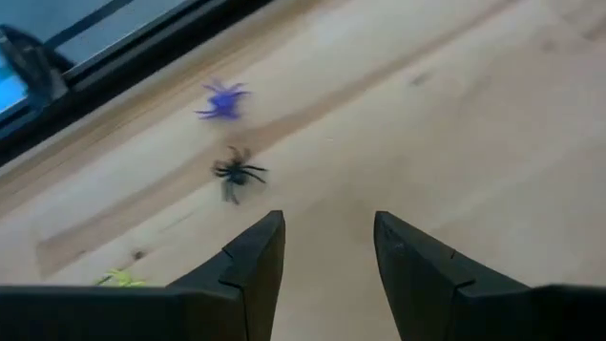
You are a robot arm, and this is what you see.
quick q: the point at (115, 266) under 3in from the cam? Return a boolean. False
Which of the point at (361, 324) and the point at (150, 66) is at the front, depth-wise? point at (361, 324)
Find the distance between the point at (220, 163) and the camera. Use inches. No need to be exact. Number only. 8
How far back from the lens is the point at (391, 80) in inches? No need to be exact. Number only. 7
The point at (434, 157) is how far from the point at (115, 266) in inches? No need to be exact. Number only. 8
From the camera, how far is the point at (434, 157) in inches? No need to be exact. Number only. 7
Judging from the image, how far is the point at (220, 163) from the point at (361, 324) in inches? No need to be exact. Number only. 5
